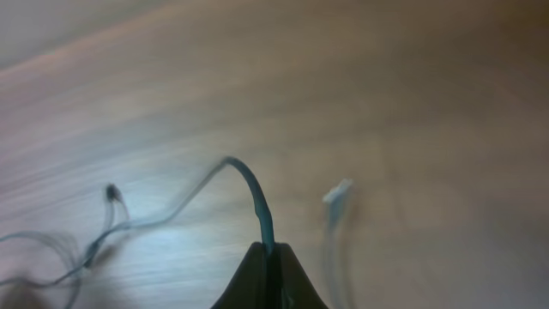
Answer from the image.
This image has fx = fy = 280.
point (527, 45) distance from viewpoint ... 27.3 centimetres.
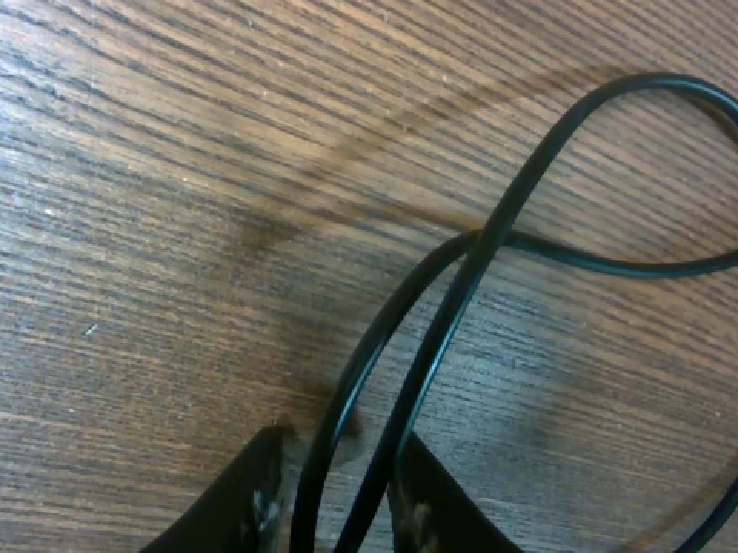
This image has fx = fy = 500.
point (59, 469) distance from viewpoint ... 8.3 centimetres.
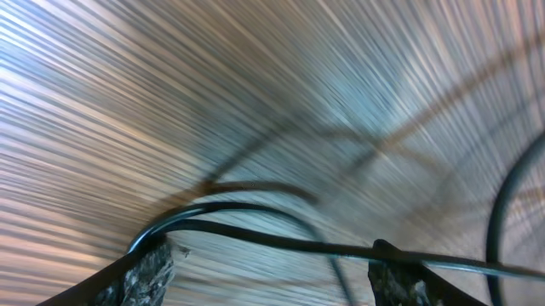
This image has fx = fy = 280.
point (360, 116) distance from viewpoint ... 8.1 centimetres.
